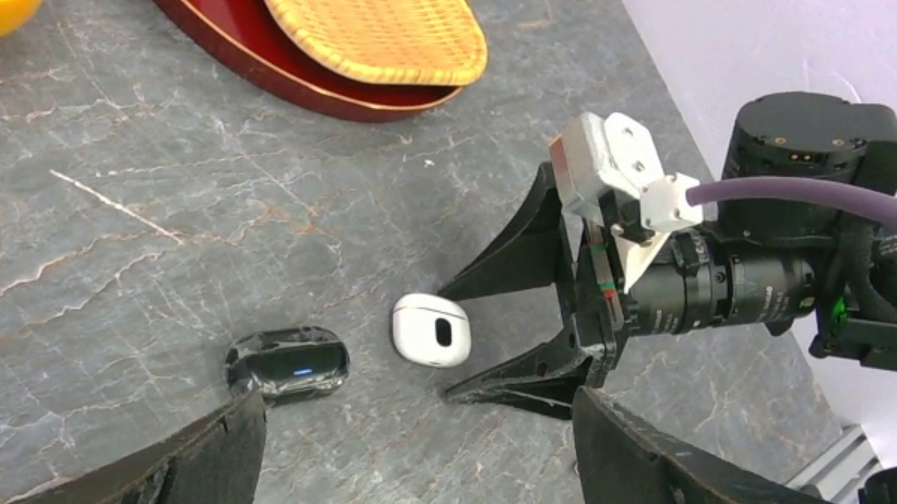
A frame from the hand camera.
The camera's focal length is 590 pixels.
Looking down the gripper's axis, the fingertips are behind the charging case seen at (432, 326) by 0.152 metres.
